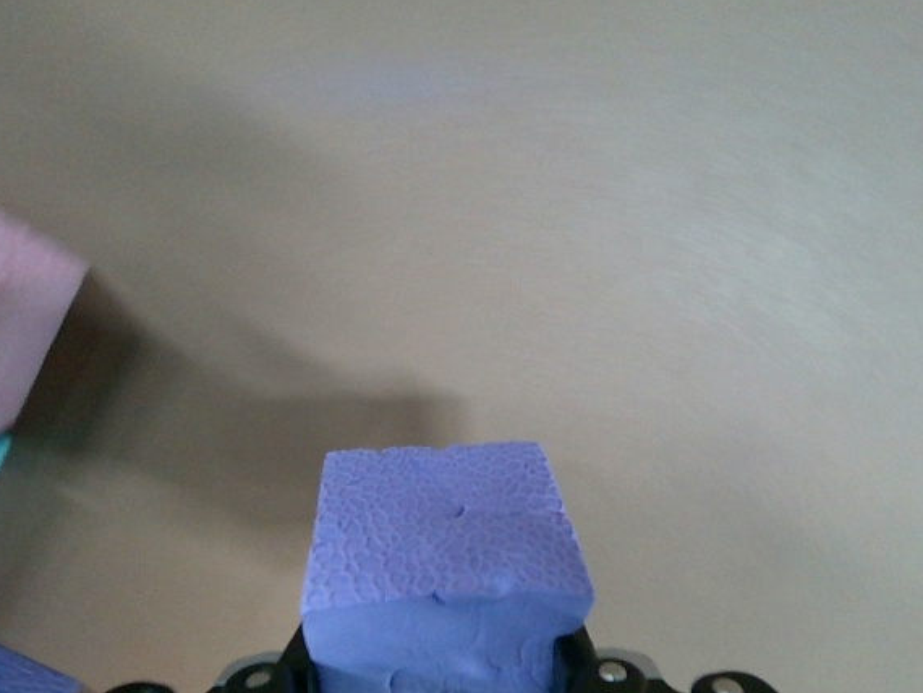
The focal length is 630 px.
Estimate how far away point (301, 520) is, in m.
0.23
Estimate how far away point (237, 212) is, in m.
0.19
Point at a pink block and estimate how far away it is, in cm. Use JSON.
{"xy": [21, 277], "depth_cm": 18.1}
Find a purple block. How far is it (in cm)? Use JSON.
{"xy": [446, 583], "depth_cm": 11.8}
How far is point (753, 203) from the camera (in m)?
0.21
